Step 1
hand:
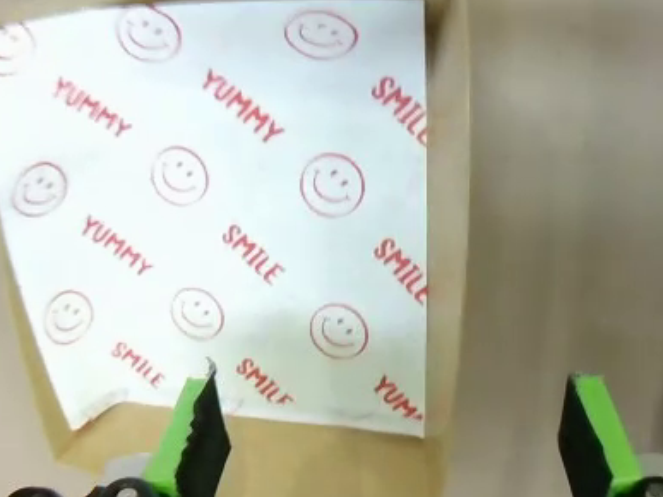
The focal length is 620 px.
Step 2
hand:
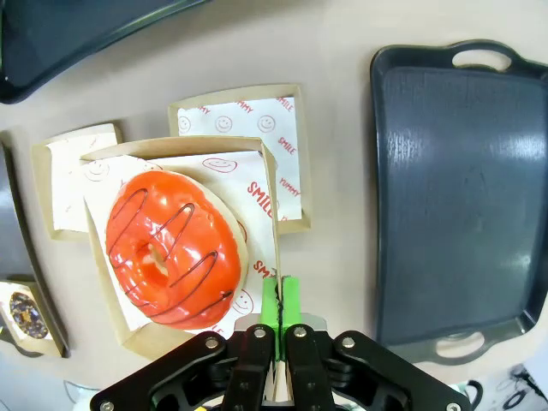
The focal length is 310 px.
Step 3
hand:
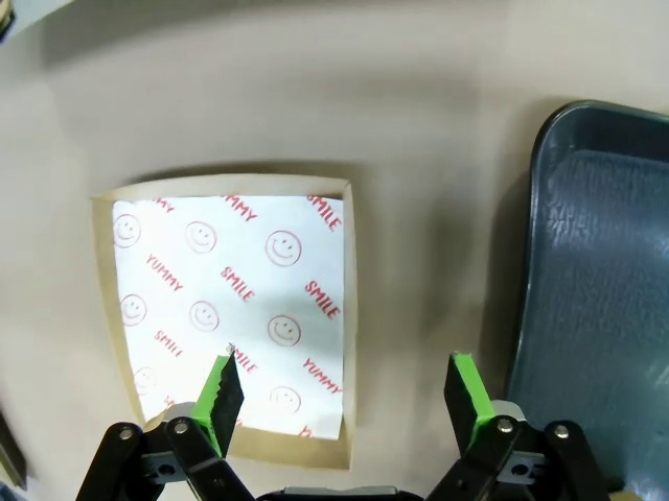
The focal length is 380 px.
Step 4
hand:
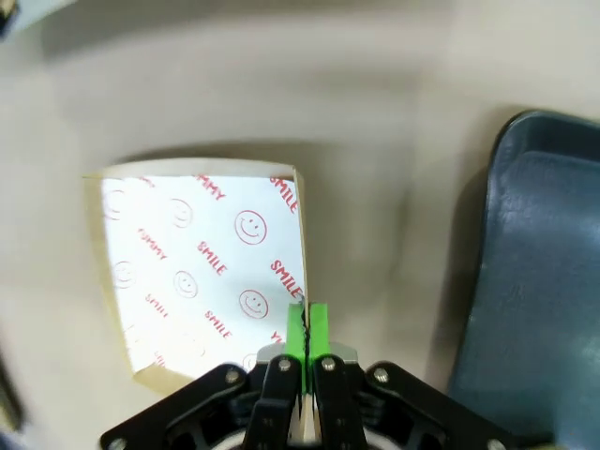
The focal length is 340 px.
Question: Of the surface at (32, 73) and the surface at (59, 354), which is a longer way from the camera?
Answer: the surface at (59, 354)

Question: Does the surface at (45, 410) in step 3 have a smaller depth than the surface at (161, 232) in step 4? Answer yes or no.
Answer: no

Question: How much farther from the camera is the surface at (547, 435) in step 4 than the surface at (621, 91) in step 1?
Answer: 4.2 centimeters

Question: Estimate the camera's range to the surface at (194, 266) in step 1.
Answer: 18.8 centimeters

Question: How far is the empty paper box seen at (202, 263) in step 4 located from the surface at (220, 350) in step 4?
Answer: 5.7 centimeters

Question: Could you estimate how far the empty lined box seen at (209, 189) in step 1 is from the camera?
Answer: 17.8 centimeters

